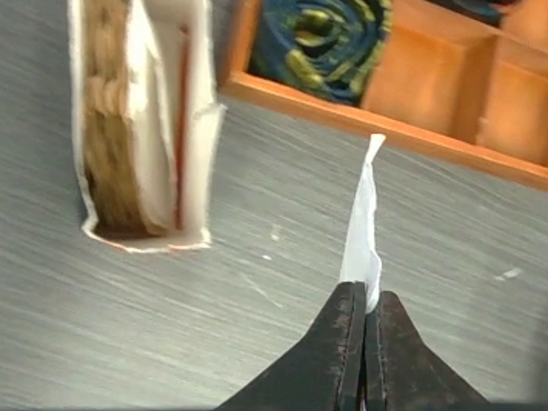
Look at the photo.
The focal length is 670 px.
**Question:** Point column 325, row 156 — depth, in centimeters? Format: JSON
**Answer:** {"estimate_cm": 46.2}

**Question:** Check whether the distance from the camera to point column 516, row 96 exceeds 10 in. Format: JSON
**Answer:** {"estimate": true}

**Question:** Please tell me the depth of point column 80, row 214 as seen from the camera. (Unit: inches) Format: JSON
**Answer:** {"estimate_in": 16.6}

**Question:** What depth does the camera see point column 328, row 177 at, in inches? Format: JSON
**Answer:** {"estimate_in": 18.2}

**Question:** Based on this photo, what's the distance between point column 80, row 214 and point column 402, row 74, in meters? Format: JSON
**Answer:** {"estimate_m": 0.236}

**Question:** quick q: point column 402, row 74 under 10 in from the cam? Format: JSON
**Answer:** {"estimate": false}

